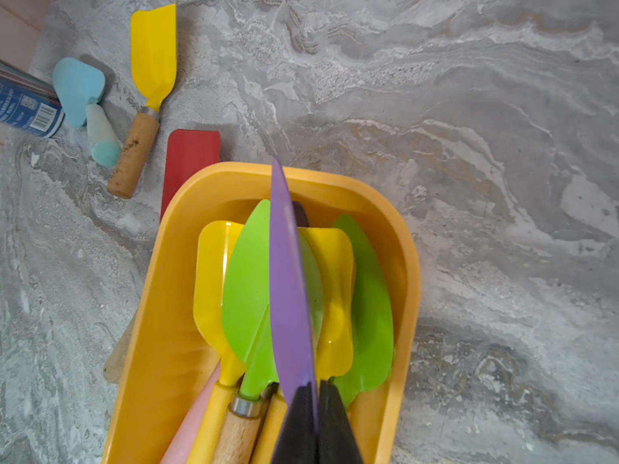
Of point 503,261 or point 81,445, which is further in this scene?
point 81,445

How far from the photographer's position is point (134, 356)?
18.8 cm

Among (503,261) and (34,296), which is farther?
(34,296)

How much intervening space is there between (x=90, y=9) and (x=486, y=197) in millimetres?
536

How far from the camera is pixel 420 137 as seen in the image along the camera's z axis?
0.198 meters

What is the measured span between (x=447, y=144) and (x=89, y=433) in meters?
0.401

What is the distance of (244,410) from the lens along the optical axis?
17.2cm

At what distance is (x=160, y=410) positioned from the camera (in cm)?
20.4

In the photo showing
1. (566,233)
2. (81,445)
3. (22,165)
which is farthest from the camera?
(22,165)

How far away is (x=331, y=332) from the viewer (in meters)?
0.168

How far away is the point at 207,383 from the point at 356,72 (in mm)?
242

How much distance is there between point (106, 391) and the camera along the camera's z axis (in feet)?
0.948

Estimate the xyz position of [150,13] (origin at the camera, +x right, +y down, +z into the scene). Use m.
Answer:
(-0.163, -0.210, 0.307)

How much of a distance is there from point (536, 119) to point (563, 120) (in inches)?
0.52

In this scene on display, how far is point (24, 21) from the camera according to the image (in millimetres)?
478

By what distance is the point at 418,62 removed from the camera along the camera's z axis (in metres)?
0.207

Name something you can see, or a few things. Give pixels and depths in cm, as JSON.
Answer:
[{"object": "storage box", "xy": [170, 320], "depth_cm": 20.4}]

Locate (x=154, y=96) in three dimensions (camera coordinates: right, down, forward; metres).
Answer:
(-0.160, -0.131, 0.309)
